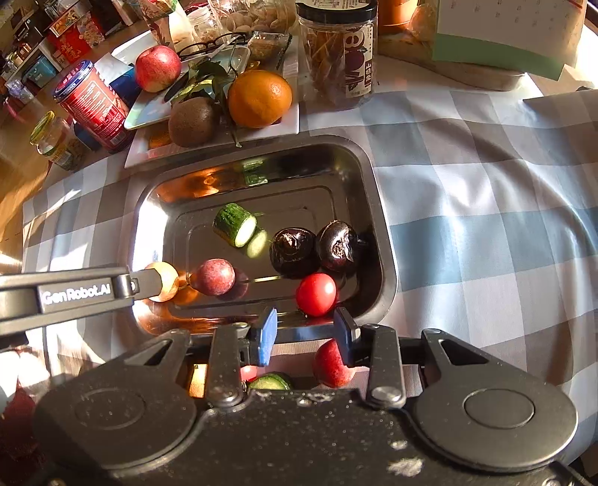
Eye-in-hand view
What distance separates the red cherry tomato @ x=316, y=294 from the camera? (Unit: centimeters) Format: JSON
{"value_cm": 21.0}

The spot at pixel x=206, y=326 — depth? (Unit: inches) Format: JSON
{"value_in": 9.4}

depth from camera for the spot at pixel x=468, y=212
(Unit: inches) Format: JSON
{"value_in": 9.6}

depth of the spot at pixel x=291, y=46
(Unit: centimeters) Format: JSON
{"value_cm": 34.0}

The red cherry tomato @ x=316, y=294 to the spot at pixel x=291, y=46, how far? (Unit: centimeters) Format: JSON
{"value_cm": 36.0}

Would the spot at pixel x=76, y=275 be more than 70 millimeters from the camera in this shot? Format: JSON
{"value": true}

